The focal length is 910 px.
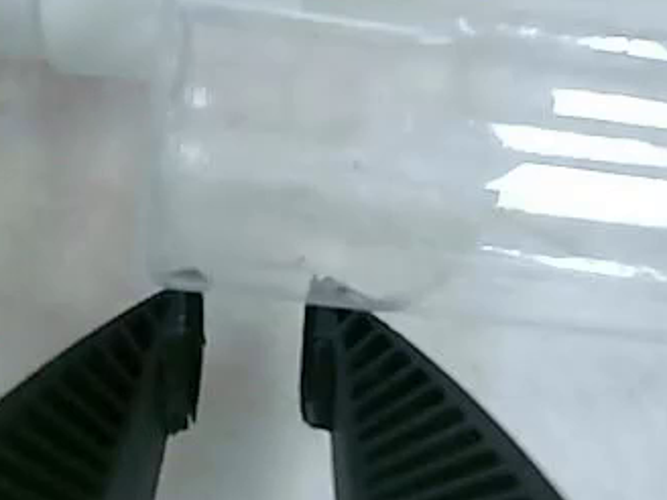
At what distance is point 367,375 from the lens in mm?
116

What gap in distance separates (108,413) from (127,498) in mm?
11

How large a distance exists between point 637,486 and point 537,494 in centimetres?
8.5

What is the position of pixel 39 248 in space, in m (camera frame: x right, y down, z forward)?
(-0.051, 0.000, 0.156)

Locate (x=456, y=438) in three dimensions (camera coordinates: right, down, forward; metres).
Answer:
(0.014, 0.021, 0.104)

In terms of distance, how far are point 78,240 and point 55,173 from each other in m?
0.01

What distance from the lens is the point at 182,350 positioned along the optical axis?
124 millimetres

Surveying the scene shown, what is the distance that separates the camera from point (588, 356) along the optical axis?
171mm

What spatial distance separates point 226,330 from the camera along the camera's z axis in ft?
0.53

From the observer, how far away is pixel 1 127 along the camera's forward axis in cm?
15.5

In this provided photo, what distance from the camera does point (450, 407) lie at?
0.361 ft

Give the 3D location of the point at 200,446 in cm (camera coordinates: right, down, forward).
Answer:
(-2.3, 3.4, 16.1)

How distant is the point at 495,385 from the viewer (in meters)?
0.17

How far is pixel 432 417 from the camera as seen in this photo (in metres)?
0.11

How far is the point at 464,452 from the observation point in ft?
0.33
